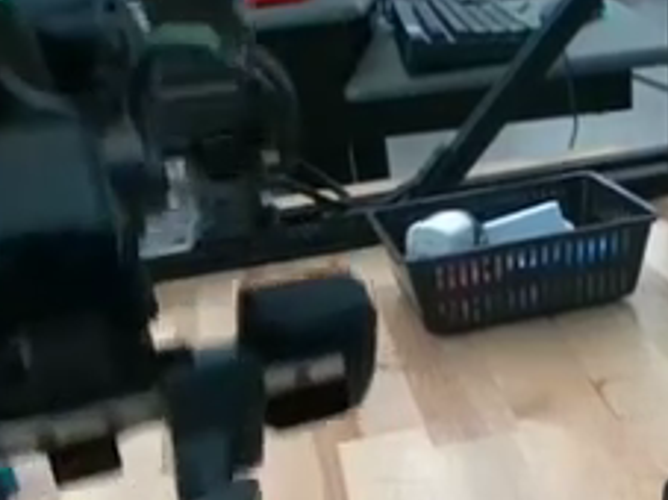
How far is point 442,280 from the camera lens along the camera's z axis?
532mm

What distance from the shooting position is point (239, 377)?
0.276 meters

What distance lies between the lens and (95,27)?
29.1 cm

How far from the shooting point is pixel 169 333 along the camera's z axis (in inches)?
24.36

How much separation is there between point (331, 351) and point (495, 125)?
1.474 feet

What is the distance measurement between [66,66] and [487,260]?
0.300m

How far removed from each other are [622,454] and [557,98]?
0.637 m

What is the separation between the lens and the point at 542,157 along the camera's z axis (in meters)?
0.887

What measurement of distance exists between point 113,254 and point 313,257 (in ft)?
1.505

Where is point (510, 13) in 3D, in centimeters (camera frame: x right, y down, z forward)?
(19.7, -25.9, 107.6)

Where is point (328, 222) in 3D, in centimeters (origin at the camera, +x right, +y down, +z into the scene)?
(-0.3, -1.9, 72.6)

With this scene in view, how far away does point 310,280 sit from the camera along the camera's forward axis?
0.303 m

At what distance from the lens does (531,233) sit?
1.870 feet

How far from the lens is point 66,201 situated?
0.254 metres

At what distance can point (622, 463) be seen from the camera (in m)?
0.403

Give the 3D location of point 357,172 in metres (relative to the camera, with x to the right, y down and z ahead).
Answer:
(0.027, -0.081, 1.042)
